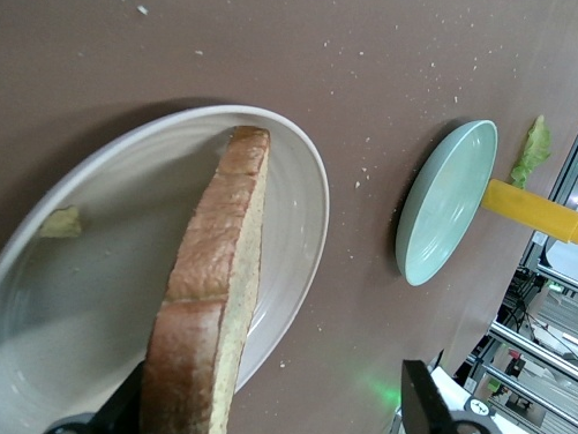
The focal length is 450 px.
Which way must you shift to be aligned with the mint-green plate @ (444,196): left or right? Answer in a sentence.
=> Aligning the TCP with the mint-green plate requires a shift to the right.
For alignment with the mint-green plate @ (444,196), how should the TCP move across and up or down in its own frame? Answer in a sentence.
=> To center the mint-green plate @ (444,196) on the tool axis, the gripper moves 16.9 cm to the right and 3.8 cm up.
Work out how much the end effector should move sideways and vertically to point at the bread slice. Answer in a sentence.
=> Along its own axes, the gripper should go toward the bread slice by 2.0 cm to the left and 3.3 cm up.
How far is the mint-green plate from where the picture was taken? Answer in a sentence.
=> The depth of the mint-green plate is 53.8 cm.
